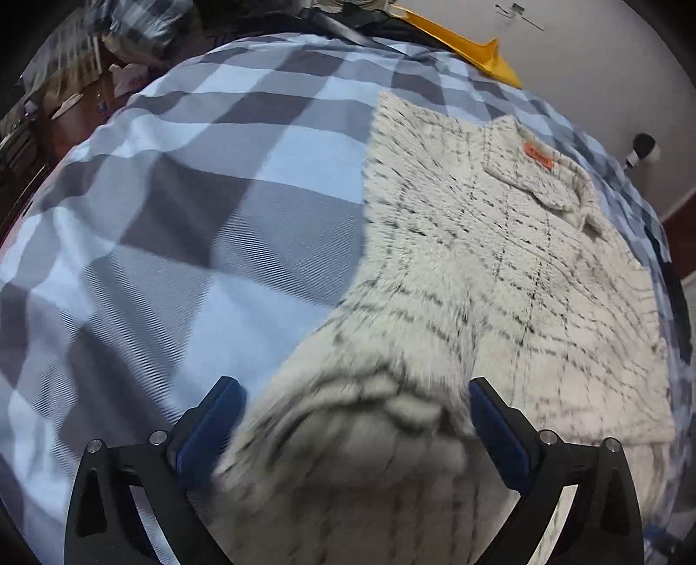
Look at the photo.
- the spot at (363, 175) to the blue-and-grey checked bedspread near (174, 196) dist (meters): 0.132
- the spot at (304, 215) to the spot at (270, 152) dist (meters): 0.069
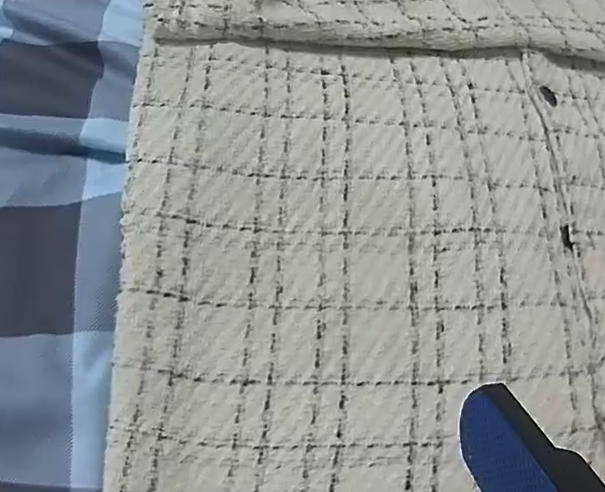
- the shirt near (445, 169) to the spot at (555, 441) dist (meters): 0.160
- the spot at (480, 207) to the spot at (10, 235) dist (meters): 0.261
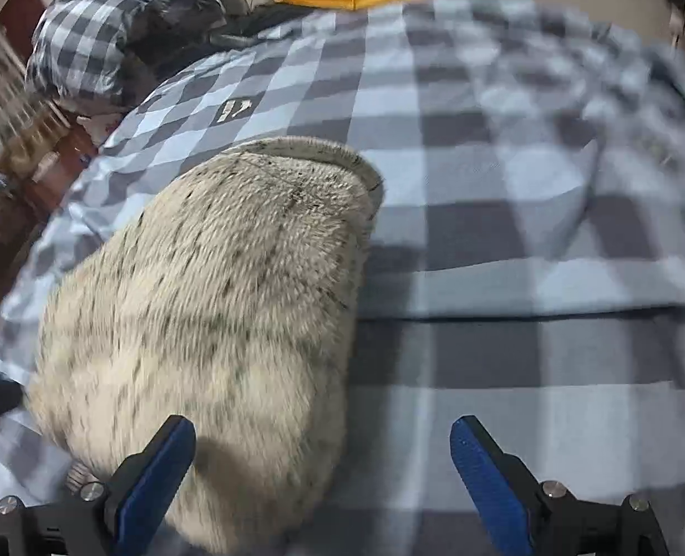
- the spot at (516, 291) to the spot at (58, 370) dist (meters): 0.290
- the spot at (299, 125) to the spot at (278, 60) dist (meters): 0.283
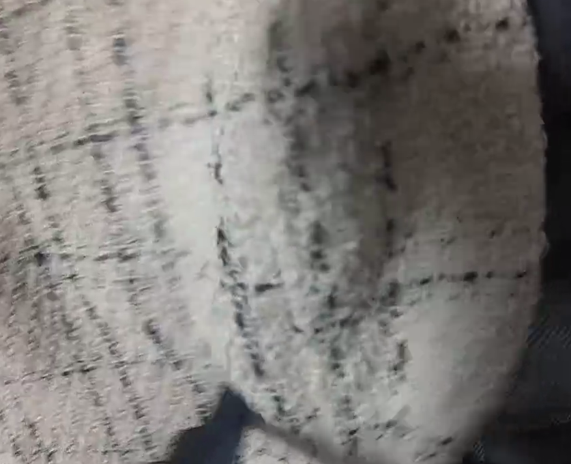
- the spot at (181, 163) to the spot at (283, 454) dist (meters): 0.071
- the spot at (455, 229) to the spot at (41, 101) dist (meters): 0.086
